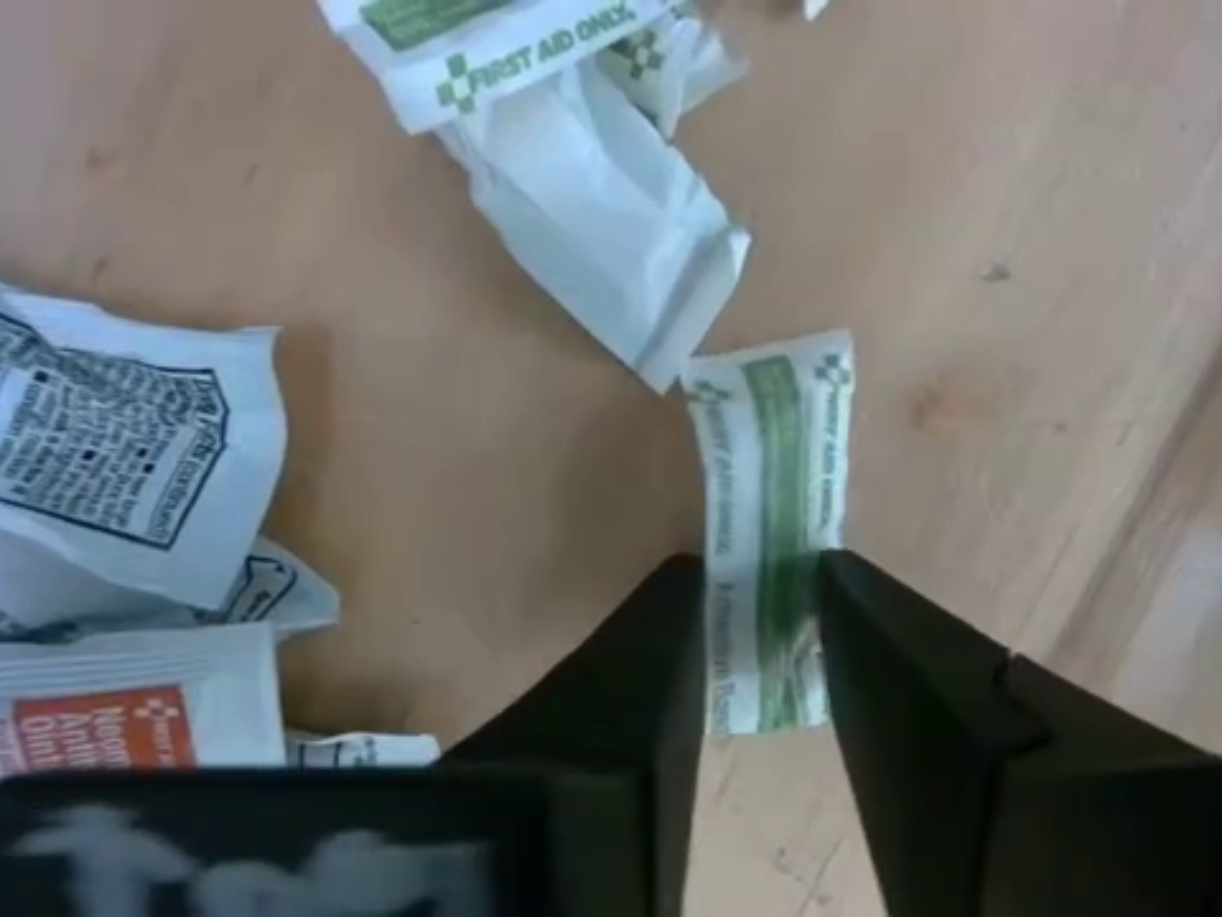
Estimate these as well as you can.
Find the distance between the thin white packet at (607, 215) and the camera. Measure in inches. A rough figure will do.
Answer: 3 inches
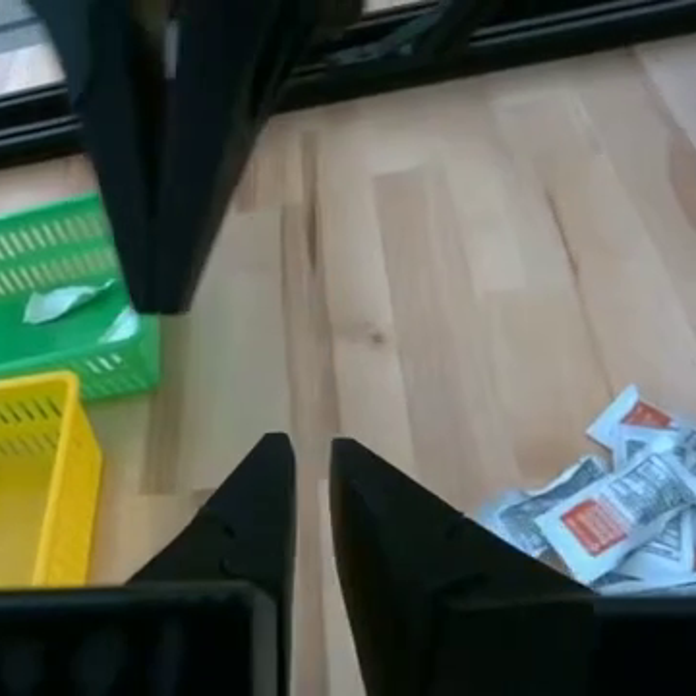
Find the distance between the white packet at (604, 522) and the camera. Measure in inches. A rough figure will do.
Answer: 9 inches
